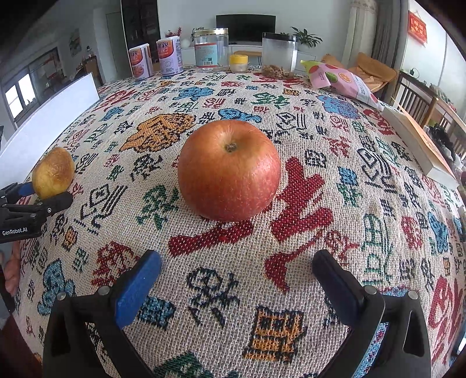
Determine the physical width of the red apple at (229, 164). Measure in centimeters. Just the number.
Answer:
6.1
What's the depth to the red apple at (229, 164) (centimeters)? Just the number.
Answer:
9.2
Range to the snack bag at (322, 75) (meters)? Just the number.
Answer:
0.274
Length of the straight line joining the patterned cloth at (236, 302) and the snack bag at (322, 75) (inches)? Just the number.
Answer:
16.2
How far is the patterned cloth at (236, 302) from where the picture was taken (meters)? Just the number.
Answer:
0.094
